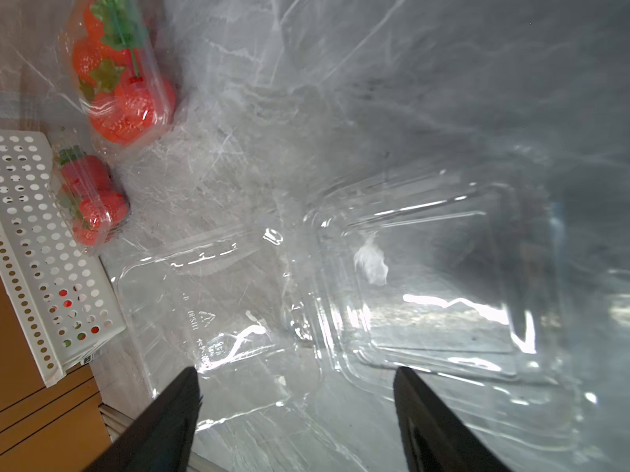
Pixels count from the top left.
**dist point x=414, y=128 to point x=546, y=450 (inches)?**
about 6 in

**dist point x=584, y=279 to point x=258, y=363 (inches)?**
about 8 in

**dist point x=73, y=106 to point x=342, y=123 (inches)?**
about 14 in

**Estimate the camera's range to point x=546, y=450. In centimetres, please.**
about 12 cm

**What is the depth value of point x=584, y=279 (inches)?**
about 4 in

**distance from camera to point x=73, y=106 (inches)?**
about 12 in

